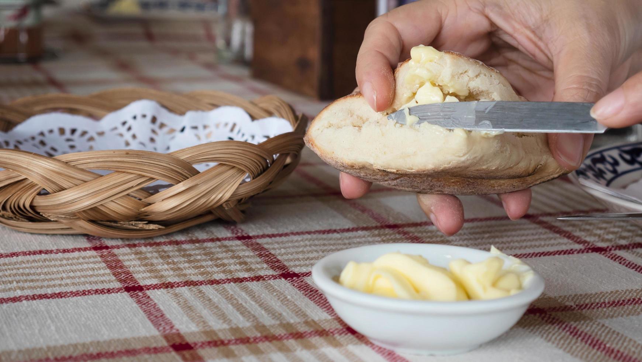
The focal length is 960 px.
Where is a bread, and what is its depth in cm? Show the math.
Position in the image: (432, 143)
Endpoints: (313, 121), (548, 146)
Apparent size = √((548 - 313)² + (146 - 121)²) = 236 px
Physical size ≈ 12.0 cm
Depth = focal length × physical size / apparent size = 960 × 12.0 / 236 = 48.8 cm
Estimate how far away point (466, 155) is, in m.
0.456
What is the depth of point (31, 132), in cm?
63.4
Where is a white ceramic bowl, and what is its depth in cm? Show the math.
Position in the image: (422, 315)
Endpoints: (318, 286), (518, 319)
Apparent size = √((518 - 318)² + (319 - 286)²) = 203 px
Physical size ≈ 8.3 cm
Depth = focal length × physical size / apparent size = 960 × 8.3 / 203 = 39.3 cm
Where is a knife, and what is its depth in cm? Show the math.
Position in the image: (505, 116)
Endpoints: (390, 114), (605, 128)
Apparent size = √((605 - 390)² + (128 - 114)²) = 215 px
Physical size ≈ 10.0 cm
Depth = focal length × physical size / apparent size = 960 × 10.0 / 215 = 44.7 cm
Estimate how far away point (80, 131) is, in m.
0.652
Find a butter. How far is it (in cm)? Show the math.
Position in the image: (437, 277)
Endpoints: (339, 277), (531, 276)
Apparent size = √((531 - 339)² + (277 - 276)²) = 192 px
Physical size ≈ 8.1 cm
Depth = focal length × physical size / apparent size = 960 × 8.1 / 192 = 40.5 cm
